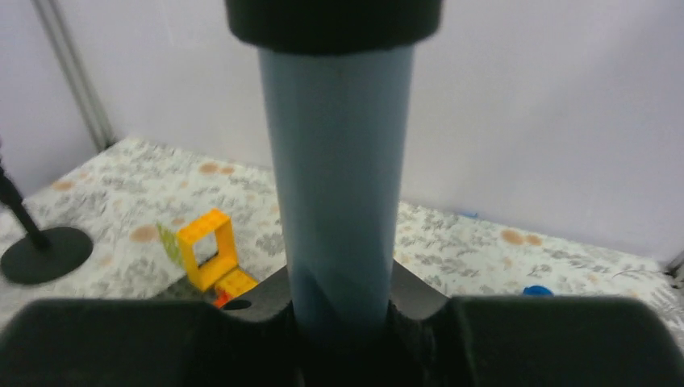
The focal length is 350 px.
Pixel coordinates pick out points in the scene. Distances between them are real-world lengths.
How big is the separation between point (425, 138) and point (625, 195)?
34.3cm

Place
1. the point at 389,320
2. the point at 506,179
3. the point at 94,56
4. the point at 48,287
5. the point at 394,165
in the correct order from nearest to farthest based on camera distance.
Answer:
the point at 394,165 < the point at 389,320 < the point at 48,287 < the point at 506,179 < the point at 94,56

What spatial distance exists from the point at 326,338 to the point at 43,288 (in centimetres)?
58.3

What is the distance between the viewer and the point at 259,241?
0.579 meters

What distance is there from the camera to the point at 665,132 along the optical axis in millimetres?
501

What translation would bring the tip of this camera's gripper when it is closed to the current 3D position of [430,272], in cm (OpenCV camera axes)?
(13.6, 10.2, 40.7)

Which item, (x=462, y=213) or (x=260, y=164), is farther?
(x=260, y=164)

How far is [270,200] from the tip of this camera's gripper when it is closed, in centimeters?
53.2

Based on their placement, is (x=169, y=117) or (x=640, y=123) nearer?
(x=640, y=123)

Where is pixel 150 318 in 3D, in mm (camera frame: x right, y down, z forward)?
(-21, 13, 37)

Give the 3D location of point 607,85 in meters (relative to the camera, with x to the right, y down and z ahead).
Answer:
(0.368, -0.157, 0.483)

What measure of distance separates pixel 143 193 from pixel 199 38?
0.300 metres

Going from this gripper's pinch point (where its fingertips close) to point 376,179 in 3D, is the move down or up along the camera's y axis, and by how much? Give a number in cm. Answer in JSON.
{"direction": "up", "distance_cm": 2.1}

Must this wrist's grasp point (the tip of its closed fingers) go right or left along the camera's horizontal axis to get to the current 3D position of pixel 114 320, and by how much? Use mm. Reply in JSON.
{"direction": "left", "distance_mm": 21}

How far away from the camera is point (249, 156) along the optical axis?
73.1 centimetres

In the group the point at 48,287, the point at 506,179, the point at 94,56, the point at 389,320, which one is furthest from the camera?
the point at 94,56

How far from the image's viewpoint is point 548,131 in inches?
21.32

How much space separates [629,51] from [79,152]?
1.000 m

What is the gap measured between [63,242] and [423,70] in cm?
60.9

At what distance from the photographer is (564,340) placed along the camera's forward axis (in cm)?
3.1

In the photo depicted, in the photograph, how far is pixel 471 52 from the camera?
0.502m

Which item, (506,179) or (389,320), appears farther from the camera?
(506,179)

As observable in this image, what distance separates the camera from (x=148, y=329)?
0.036m

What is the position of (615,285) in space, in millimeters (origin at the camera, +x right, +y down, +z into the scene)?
(441, 145, 564)

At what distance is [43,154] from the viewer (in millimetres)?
678

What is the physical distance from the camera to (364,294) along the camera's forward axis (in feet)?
0.242

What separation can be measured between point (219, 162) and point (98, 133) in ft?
0.942
